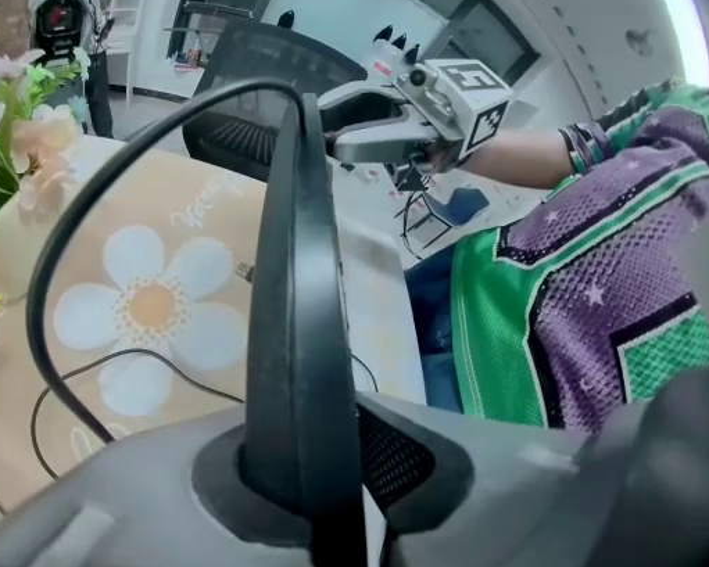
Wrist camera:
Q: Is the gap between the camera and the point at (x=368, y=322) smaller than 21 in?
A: yep
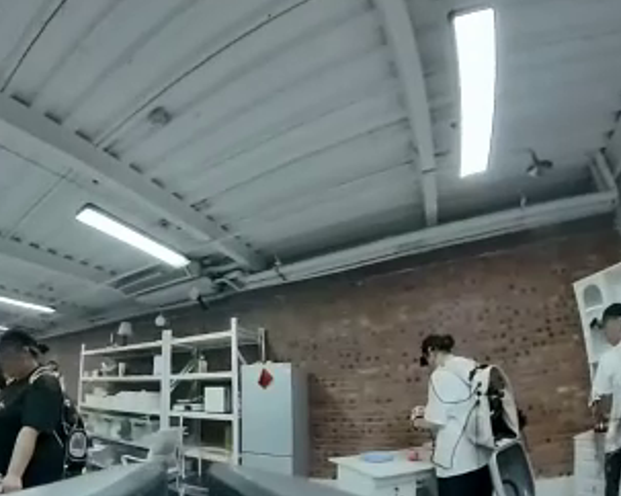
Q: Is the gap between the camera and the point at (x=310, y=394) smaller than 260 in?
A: yep
